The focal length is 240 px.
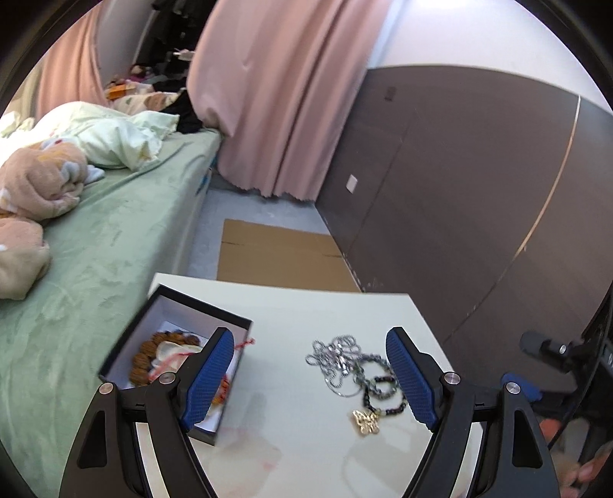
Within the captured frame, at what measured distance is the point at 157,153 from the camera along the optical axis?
2.104ft

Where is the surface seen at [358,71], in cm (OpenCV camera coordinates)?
(33.0, -129.3, 113.6)

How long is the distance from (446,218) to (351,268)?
62.2 cm

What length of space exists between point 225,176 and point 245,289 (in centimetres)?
142.4

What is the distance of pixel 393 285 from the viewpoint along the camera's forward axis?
94.3cm

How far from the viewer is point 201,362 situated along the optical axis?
0.261ft

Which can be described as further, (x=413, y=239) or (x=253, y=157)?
(x=253, y=157)

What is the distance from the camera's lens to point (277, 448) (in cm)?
16.9

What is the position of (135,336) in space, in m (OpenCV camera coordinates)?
(-0.156, 0.063, 0.164)

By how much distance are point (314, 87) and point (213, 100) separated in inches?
23.93

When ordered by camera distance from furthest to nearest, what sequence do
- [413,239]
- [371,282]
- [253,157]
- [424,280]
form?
[253,157] → [371,282] → [413,239] → [424,280]

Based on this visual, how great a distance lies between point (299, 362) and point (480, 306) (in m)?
0.603

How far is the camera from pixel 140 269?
0.916 feet

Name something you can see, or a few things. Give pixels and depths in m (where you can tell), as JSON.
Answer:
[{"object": "green sheet", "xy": [114, 238], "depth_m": 0.295}, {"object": "white table", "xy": [290, 306], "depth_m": 0.323}, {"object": "brown beaded bracelet", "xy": [147, 356]}, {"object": "open black box", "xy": [238, 363]}, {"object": "gold butterfly pendant", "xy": [365, 421], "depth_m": 0.212}, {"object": "silver chain", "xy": [333, 356]}]

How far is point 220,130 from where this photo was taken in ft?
3.848

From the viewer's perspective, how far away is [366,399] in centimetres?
23.7

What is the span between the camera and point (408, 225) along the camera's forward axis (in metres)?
0.889

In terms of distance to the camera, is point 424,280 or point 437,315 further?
point 424,280
